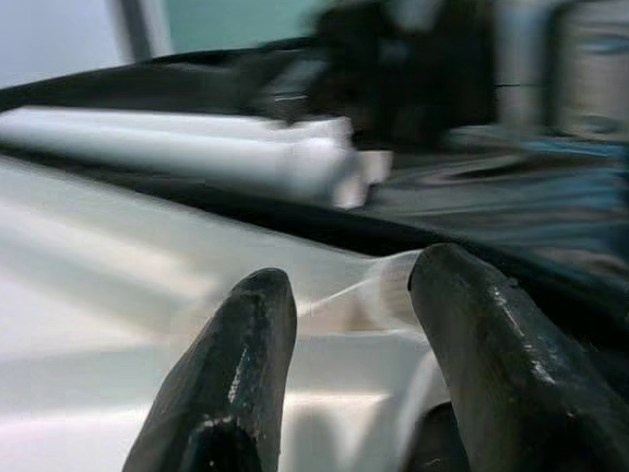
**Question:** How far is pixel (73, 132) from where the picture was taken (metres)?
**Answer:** 0.339 m

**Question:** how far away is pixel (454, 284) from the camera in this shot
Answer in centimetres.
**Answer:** 8.0 cm

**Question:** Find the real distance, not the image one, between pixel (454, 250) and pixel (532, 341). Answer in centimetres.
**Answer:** 3.1 cm

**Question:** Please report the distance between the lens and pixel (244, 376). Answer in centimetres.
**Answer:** 6.3 cm

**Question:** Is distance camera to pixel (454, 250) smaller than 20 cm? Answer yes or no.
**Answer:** Yes

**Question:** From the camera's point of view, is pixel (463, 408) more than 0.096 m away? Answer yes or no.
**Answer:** No

